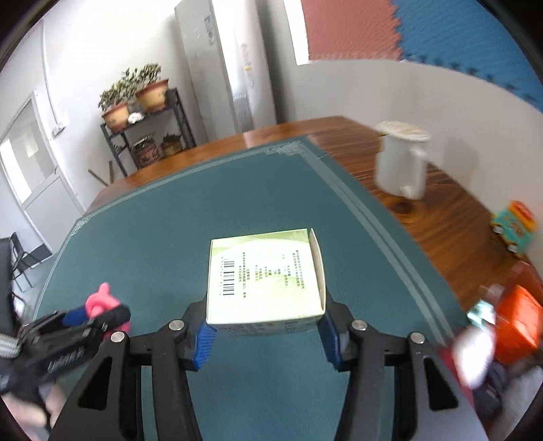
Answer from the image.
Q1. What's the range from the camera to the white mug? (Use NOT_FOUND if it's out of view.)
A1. 234 millimeters

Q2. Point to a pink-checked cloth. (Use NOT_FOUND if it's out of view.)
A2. NOT_FOUND

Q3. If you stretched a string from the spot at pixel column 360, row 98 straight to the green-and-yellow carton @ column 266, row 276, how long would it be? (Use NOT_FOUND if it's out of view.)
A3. 665 millimeters

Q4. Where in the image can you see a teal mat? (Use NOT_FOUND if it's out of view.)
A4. column 169, row 220

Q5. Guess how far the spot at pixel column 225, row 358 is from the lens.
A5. 159 millimeters

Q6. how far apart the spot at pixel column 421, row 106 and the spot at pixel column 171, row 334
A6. 542 millimeters

